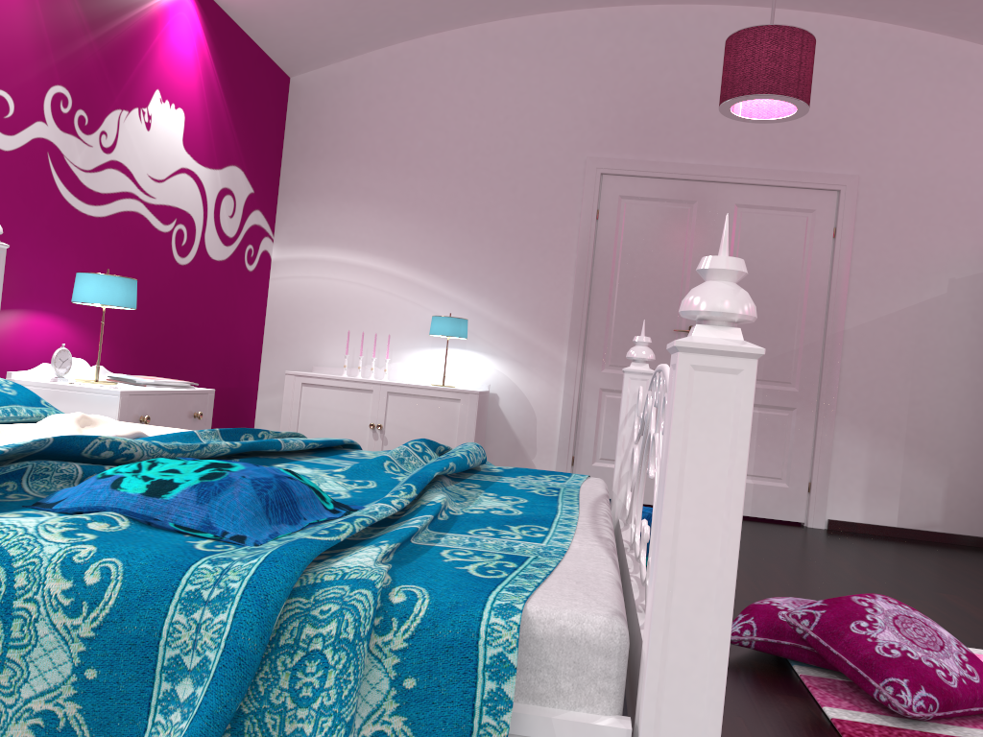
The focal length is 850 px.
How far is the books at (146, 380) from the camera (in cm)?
349.5
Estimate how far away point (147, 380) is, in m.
3.51
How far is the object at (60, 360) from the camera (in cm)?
307.0
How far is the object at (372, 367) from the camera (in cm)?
513.5
